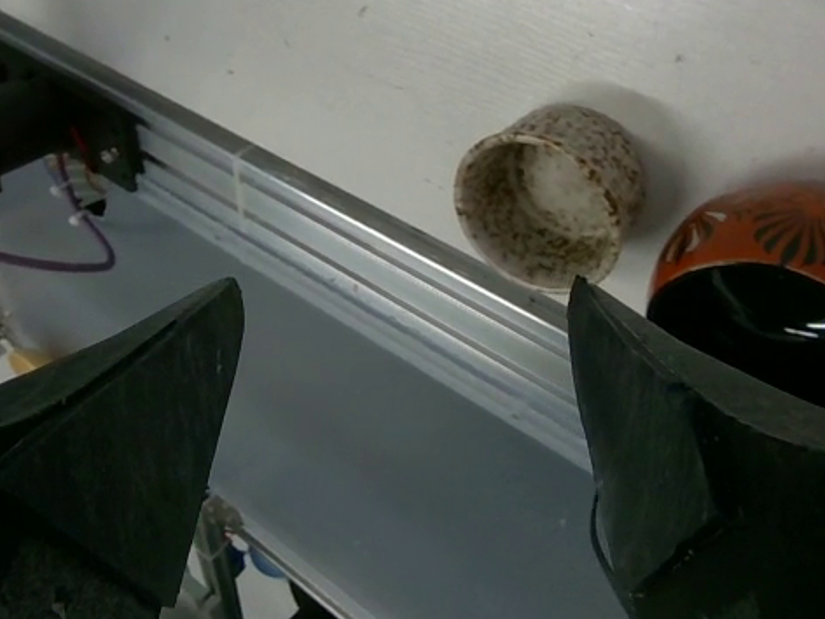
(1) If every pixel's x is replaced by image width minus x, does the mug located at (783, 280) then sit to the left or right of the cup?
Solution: left
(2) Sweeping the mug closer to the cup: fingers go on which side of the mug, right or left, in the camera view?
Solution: right
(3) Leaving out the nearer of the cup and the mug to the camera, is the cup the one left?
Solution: yes
